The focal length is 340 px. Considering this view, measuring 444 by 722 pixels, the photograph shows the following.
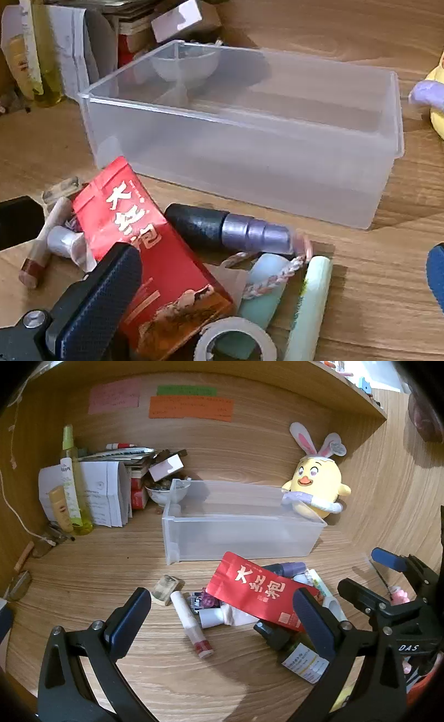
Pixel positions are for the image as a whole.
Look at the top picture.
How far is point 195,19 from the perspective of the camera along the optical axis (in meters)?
0.395

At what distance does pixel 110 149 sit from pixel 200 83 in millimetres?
155

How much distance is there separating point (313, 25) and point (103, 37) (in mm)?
283

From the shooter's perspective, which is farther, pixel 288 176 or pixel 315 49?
pixel 315 49

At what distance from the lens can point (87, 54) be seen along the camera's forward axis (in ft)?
1.252

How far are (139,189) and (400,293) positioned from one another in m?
0.183

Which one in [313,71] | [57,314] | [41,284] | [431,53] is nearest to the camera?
[57,314]

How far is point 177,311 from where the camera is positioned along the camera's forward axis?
0.157 metres

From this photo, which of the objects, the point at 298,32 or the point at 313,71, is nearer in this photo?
the point at 313,71

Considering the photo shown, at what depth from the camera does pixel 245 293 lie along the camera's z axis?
0.608 ft

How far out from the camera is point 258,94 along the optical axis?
37.5 cm

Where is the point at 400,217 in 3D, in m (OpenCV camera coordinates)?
(0.142, 0.033, 0.244)

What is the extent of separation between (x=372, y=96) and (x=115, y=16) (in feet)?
1.102

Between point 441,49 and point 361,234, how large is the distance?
30.3 cm

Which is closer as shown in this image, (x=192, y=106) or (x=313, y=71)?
(x=313, y=71)

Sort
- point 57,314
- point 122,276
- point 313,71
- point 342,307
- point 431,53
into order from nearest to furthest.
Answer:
point 57,314
point 122,276
point 342,307
point 313,71
point 431,53

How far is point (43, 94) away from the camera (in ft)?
1.435

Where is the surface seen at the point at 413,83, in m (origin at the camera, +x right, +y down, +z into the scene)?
(0.260, -0.132, 0.394)

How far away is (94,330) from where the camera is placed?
0.260 feet

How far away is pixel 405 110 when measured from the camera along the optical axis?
0.388 metres

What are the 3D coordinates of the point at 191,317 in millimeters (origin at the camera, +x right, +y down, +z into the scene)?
(-17, 68, 158)

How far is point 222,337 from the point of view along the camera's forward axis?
0.168 meters

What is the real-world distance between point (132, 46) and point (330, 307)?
0.396m
